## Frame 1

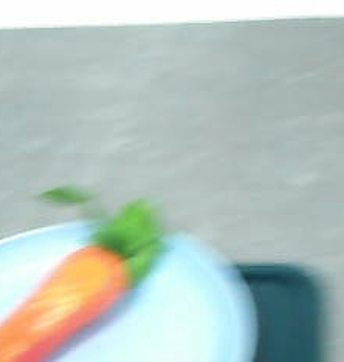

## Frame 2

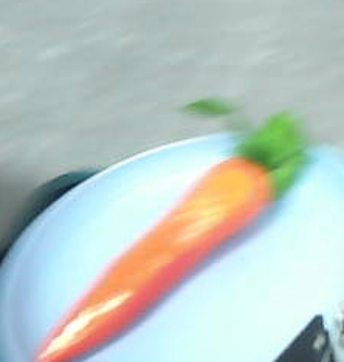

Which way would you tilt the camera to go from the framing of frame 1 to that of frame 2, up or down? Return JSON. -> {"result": "down"}
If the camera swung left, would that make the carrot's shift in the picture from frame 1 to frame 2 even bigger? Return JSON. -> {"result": "yes"}
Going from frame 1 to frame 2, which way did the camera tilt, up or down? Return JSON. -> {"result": "down"}
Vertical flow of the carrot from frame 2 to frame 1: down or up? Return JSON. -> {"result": "down"}
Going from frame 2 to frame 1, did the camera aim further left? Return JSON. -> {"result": "no"}
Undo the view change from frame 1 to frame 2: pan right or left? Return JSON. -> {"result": "right"}
